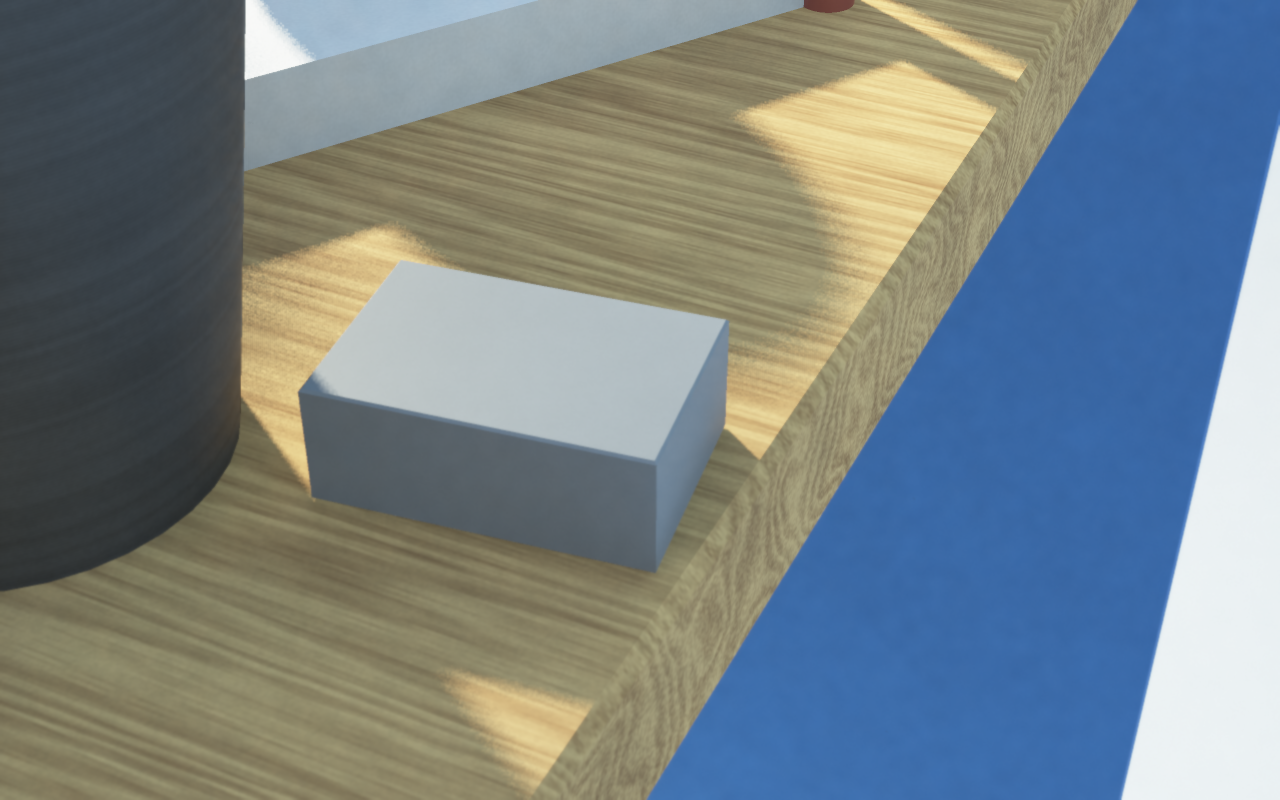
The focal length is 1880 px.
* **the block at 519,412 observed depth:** 24.5 centimetres.
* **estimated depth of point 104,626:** 24.1 centimetres.
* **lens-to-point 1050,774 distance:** 109.6 centimetres.
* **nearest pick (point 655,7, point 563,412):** Point 563,412.
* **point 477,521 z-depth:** 25.3 centimetres.
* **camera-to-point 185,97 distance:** 21.8 centimetres.
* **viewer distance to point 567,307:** 26.4 centimetres.
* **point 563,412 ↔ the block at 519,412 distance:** 0.6 centimetres.
